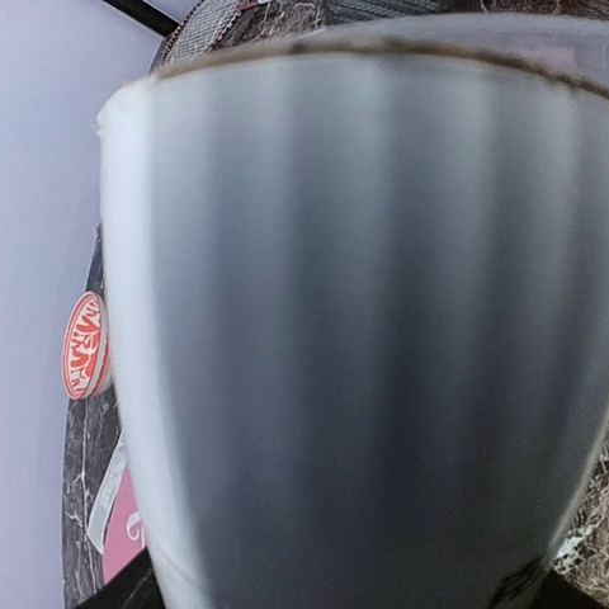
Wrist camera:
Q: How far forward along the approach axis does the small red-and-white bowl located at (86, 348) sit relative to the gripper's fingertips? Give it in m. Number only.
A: 0.325
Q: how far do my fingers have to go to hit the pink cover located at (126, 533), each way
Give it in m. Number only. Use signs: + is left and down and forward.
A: (0.192, 0.254, 0.168)
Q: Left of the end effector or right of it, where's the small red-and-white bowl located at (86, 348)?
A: left
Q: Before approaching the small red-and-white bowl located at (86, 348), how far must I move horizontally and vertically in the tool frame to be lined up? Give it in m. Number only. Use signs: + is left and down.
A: (0.274, 0.138)
